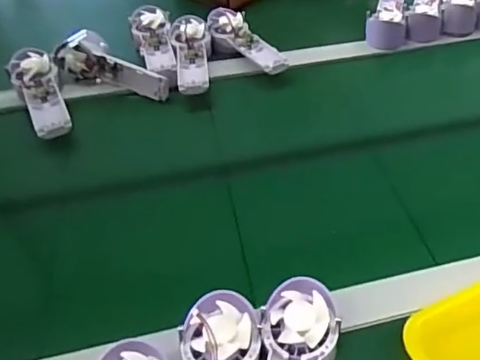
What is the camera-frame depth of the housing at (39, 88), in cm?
72.7
